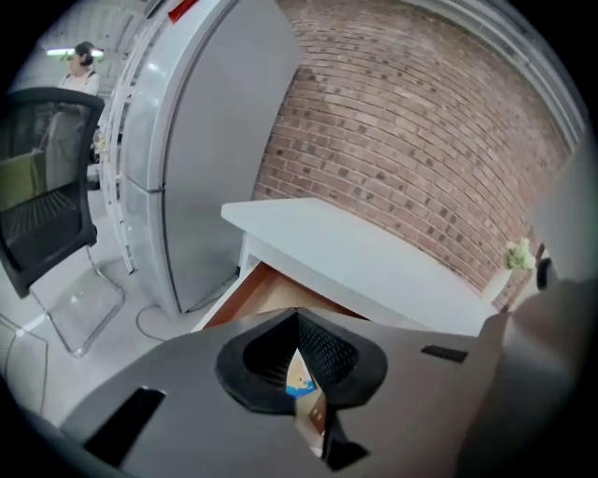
Question: please estimate depth for the point at (199, 240)
A. 54.1 cm B. 26.4 cm C. 110.9 cm D. 12.9 cm
Answer: A

Question: Let me know the depth of the point at (417, 177).
A. 77.1 cm B. 53.2 cm C. 36.7 cm
Answer: B

Question: What is the depth value of the point at (394, 197)?
A. 117.9 cm B. 59.9 cm C. 30.5 cm
Answer: B

Question: Please report the distance between the lens and the point at (257, 289).
A. 58.8 cm B. 20.0 cm C. 11.7 cm D. 34.3 cm
Answer: D

Question: How far is the point at (189, 161) to the point at (257, 289)?
A. 69.0 cm B. 44.9 cm C. 106.2 cm D. 163.4 cm
Answer: B

